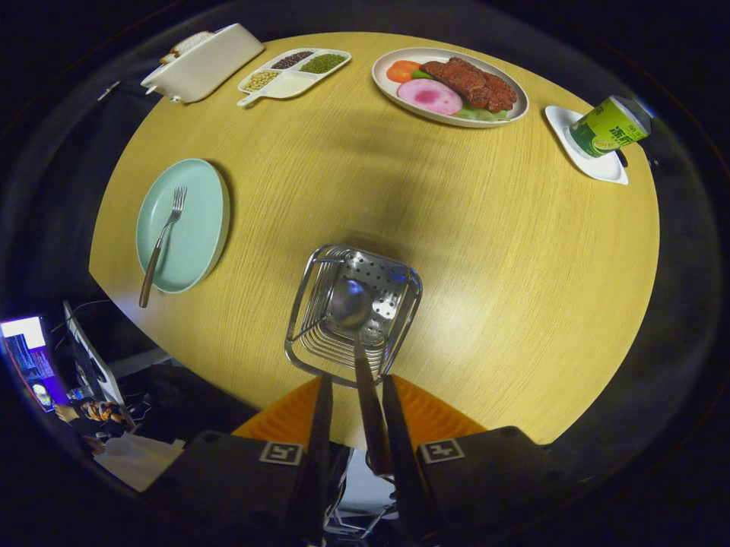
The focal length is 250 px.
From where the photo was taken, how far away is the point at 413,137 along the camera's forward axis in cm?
23.9

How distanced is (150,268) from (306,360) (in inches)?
10.62

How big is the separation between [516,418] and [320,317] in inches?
12.15

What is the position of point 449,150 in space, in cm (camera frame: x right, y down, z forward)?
(9.4, -15.6, 23.3)

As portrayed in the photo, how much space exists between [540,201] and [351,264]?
228 mm

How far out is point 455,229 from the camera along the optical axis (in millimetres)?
238

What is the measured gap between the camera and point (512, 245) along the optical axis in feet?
0.75

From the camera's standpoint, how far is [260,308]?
0.28 meters

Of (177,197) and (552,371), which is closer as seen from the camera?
(552,371)

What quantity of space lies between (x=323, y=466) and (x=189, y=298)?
33.2 centimetres

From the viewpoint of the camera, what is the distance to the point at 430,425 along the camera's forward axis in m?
0.08

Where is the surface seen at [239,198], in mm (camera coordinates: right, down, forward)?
(-155, -109, 271)

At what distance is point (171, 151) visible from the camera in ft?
0.94

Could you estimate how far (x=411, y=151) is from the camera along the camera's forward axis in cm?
24.0

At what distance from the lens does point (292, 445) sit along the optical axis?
2.40 inches

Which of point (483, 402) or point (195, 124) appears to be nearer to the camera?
point (483, 402)

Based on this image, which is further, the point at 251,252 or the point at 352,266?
the point at 251,252

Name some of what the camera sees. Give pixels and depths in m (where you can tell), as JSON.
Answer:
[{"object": "pale green plate", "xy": [200, 220], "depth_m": 0.273}, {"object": "wire cutlery holder", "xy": [384, 270]}, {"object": "white saucer", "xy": [599, 163]}, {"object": "round wooden table", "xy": [512, 266], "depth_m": 0.231}]
